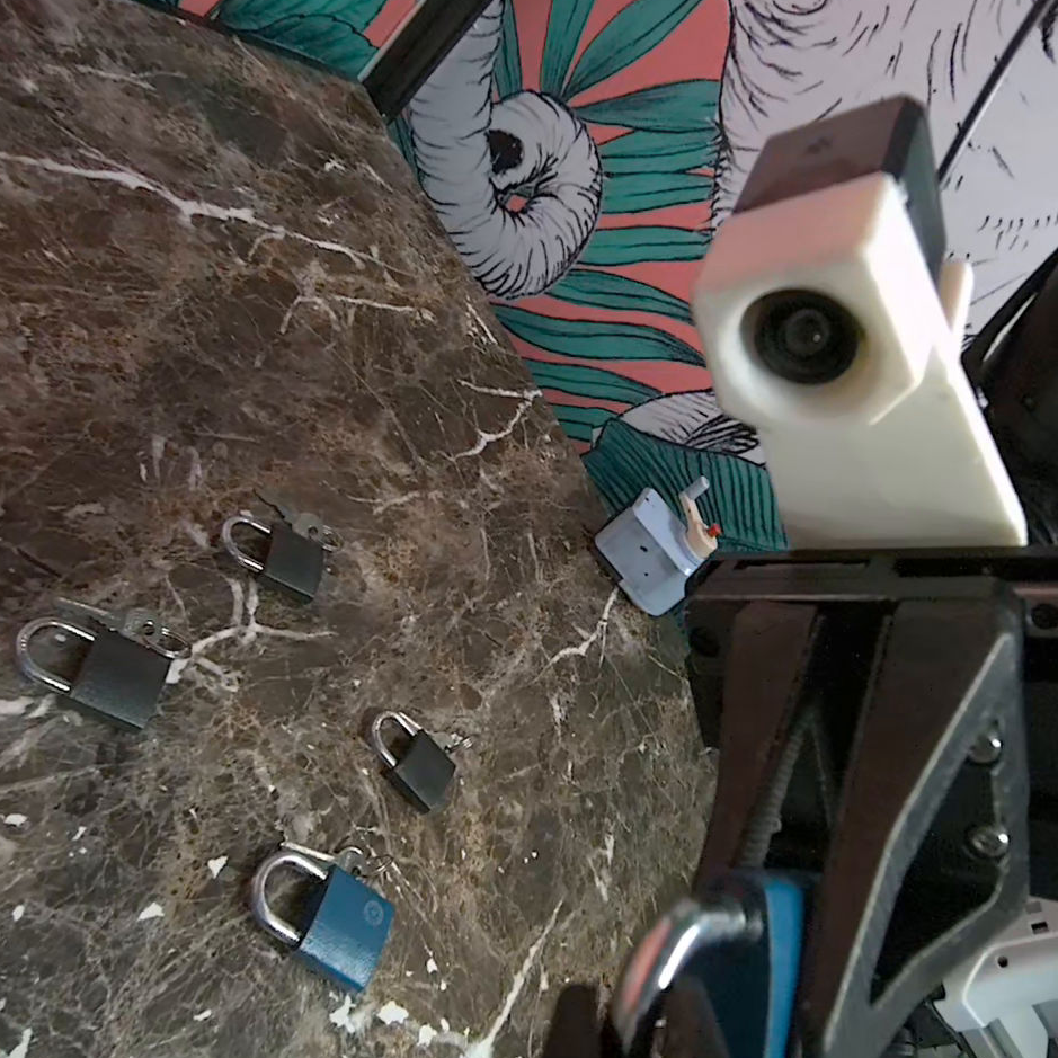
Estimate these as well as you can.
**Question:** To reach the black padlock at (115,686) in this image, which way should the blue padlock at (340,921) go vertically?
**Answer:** up

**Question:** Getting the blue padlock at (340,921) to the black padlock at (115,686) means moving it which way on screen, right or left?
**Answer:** left

